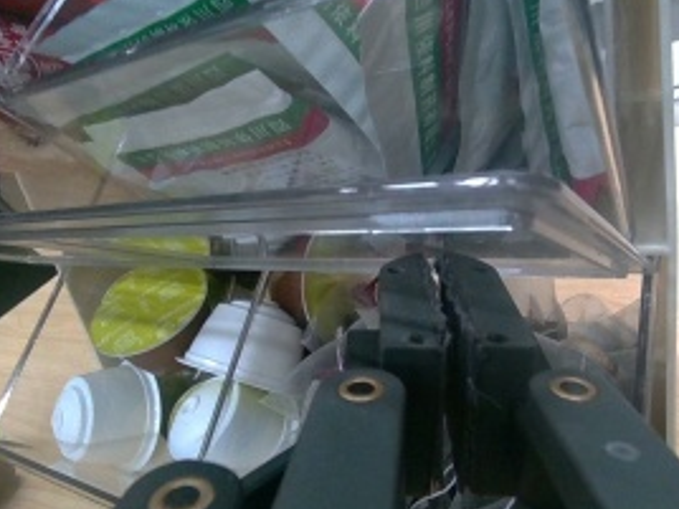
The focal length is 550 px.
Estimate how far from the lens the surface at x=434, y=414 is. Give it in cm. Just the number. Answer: 7.9
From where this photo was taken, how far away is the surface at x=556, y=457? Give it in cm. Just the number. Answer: 6.1
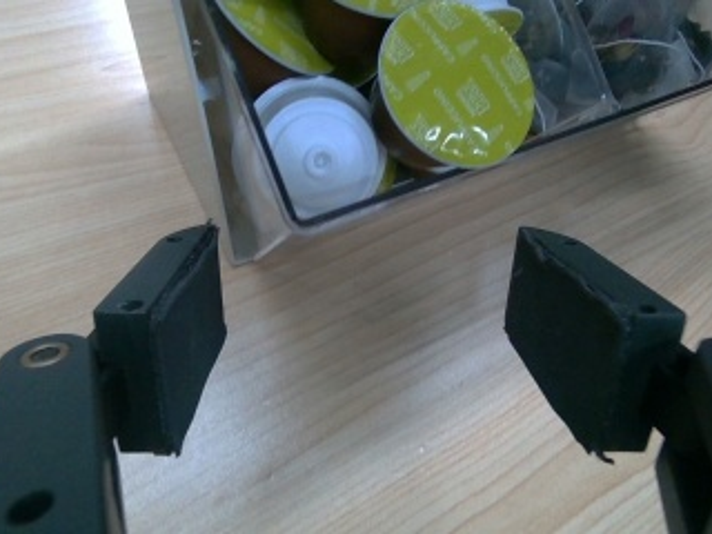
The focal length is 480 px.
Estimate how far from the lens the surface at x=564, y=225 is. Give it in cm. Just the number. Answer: 24.4
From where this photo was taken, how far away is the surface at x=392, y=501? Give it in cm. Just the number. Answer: 16.4
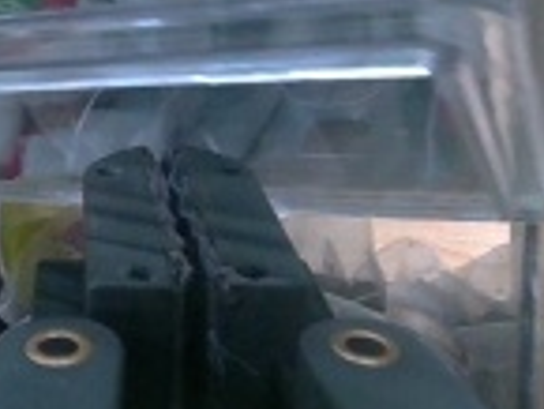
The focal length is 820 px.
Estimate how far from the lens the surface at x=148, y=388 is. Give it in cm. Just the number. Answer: 8.1
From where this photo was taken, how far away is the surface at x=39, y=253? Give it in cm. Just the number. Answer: 21.4
